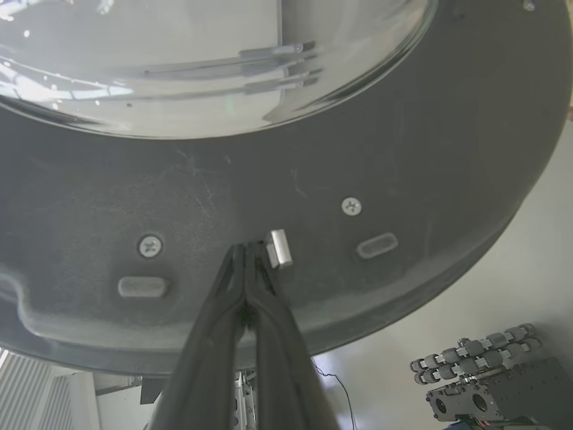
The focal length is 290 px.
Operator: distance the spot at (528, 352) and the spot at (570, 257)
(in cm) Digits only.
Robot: 15.9
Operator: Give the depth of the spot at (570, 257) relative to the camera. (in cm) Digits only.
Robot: 44.3
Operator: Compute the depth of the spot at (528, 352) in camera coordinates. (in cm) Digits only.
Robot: 48.5
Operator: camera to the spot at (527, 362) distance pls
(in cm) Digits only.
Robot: 47.6
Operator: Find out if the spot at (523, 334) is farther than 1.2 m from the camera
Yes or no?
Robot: No
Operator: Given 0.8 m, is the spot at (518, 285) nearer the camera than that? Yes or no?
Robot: Yes
